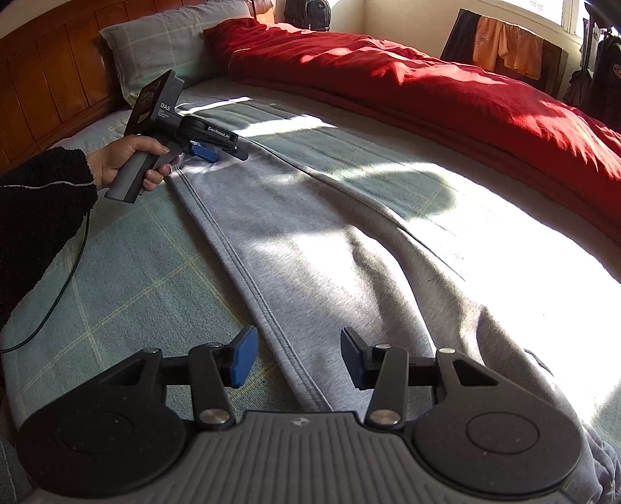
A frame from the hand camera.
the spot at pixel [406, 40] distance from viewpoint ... 159.6 cm
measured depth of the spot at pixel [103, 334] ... 25.6 cm
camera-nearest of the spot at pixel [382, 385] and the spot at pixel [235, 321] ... The spot at pixel [382, 385]
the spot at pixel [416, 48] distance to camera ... 158.7 cm
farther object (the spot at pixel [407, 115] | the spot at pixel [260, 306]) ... The spot at pixel [407, 115]
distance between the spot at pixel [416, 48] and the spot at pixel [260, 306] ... 232.3 cm
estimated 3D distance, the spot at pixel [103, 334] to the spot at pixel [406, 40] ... 247.8 cm
